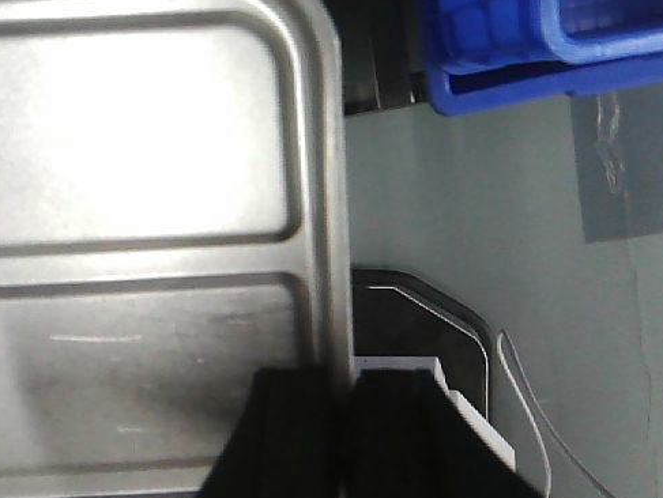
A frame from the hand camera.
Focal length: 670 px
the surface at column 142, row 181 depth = 112 mm
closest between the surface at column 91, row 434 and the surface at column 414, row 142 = the surface at column 91, row 434
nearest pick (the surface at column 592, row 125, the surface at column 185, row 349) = the surface at column 185, row 349
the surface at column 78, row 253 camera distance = 116 mm
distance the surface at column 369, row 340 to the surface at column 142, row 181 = 1041 mm
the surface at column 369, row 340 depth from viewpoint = 1135 mm
